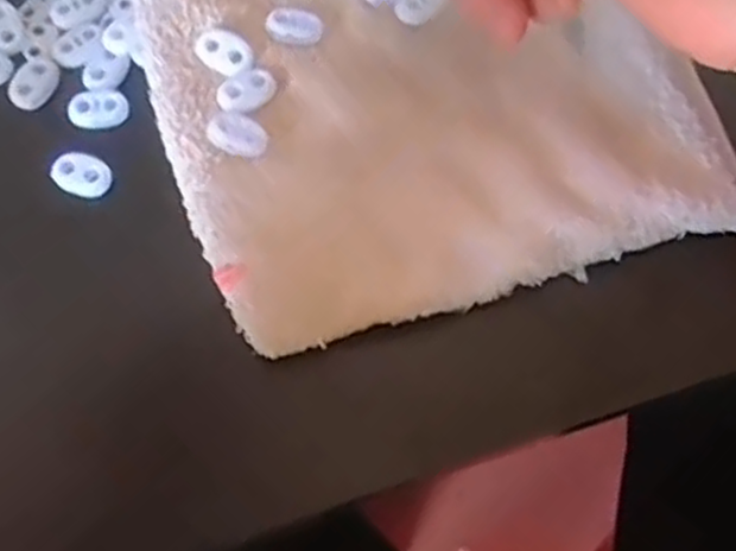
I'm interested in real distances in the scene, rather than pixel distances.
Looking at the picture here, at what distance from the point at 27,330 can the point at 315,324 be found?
15.0 cm

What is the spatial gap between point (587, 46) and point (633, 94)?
1.06 inches

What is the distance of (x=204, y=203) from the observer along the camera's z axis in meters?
0.32

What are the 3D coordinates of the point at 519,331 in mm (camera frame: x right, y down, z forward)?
(56, 21, 325)

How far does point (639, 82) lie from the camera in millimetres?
326

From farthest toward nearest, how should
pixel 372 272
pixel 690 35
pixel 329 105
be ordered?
pixel 329 105
pixel 372 272
pixel 690 35

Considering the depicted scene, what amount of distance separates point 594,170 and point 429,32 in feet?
0.29

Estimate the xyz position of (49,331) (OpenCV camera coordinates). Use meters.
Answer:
(-0.136, 0.024, 0.385)

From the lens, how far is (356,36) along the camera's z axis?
0.35 metres

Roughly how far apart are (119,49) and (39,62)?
33 mm

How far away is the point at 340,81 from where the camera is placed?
1.124 feet

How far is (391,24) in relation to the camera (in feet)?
1.14

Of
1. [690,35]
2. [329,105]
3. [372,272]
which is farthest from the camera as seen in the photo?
[329,105]

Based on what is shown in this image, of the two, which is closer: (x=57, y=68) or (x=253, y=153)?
(x=253, y=153)

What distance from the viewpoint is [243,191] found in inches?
12.52

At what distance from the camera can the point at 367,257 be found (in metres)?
0.31

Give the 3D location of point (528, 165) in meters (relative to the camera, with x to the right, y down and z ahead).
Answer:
(0.057, -0.039, 0.312)

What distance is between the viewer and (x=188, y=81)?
339mm

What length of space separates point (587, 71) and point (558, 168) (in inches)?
1.89

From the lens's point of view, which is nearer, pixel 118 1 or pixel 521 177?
pixel 521 177

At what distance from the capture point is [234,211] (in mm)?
313

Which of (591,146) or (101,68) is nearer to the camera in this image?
(591,146)

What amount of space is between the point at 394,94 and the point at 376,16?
35mm
